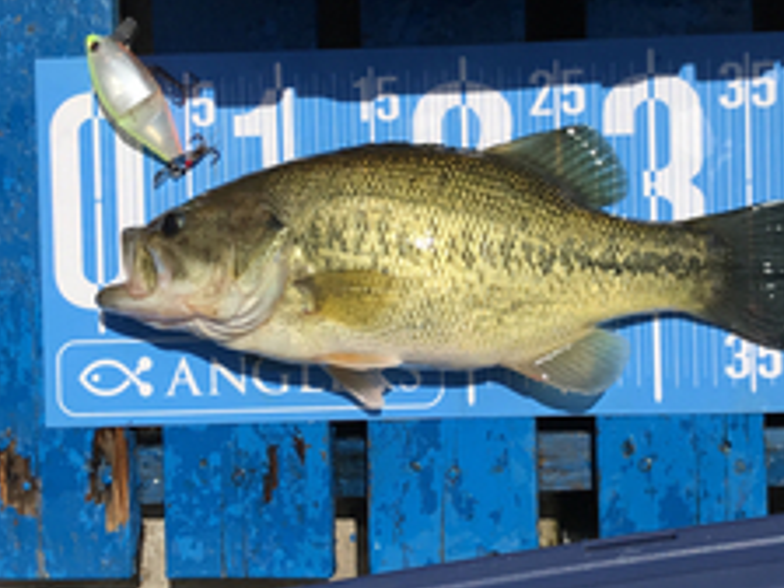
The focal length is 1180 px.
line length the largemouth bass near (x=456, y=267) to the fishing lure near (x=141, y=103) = 20 centimeters
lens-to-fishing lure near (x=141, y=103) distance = 65 centimeters
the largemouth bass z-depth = 61 centimeters
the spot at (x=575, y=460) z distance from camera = 67 centimeters
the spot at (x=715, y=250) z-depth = 62 centimeters
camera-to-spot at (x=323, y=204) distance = 61 centimeters
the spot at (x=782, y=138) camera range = 65 centimeters
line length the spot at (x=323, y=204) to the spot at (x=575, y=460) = 20 centimeters
